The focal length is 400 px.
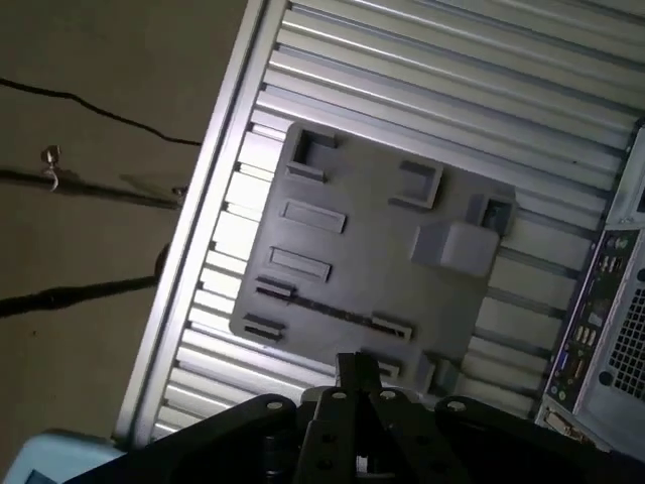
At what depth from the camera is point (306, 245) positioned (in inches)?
14.45

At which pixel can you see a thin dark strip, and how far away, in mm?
[328, 310], 367 mm

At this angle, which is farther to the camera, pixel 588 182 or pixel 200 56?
pixel 200 56

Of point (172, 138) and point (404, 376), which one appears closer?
point (404, 376)

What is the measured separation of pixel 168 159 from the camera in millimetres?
1185

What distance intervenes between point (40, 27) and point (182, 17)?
1.473 feet

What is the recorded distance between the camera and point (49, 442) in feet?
1.128

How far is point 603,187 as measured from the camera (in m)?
0.362

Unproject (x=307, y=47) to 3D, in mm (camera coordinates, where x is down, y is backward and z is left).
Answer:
(-187, -373, 14)

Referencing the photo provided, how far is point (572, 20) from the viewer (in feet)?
1.178

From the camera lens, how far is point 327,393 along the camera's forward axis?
12.3 cm

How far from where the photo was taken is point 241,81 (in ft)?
1.252

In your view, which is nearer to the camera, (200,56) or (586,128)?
(586,128)

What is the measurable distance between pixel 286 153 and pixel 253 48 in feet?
0.360

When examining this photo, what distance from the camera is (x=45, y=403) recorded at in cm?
120.9

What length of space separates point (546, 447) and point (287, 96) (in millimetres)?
351

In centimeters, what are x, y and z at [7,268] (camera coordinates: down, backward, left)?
(6.9, -122.0, 97.8)

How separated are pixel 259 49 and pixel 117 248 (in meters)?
1.016

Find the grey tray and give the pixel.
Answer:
(384, 243)
